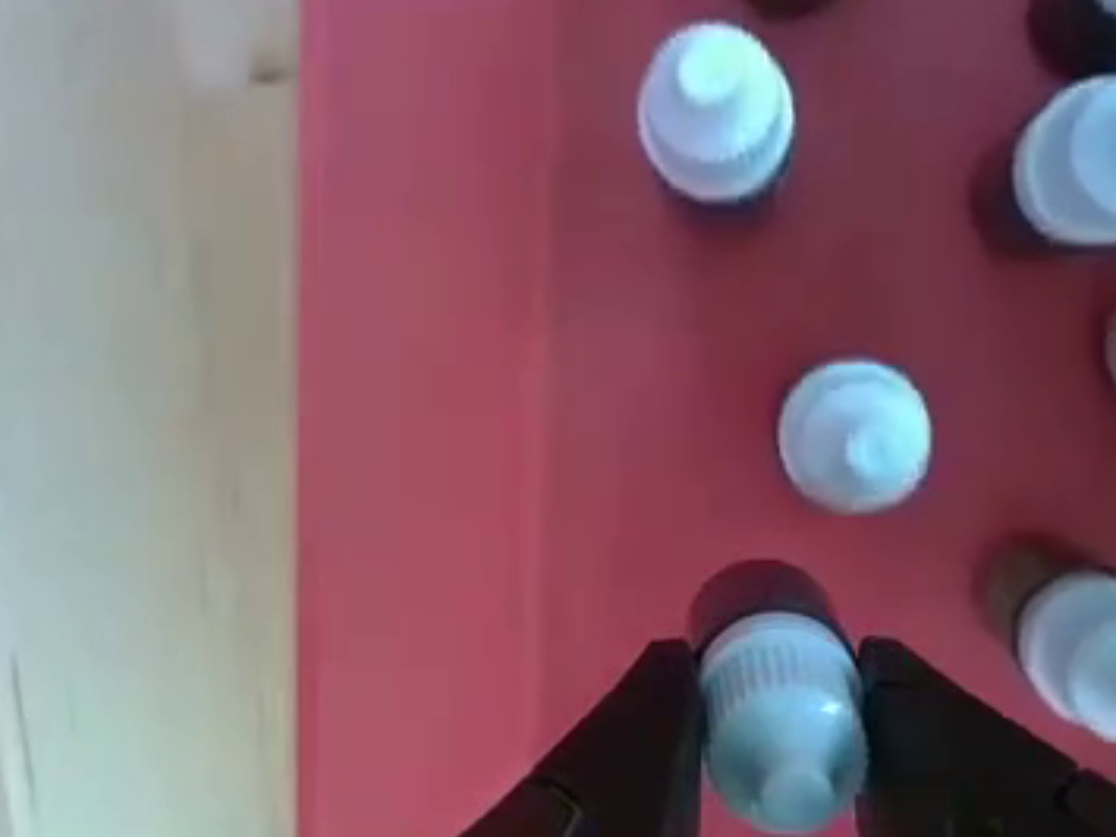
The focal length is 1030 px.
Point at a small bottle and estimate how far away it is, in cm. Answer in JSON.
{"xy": [718, 121], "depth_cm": 10.5}
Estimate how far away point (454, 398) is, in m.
0.15
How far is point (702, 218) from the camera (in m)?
0.15
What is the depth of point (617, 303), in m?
0.15
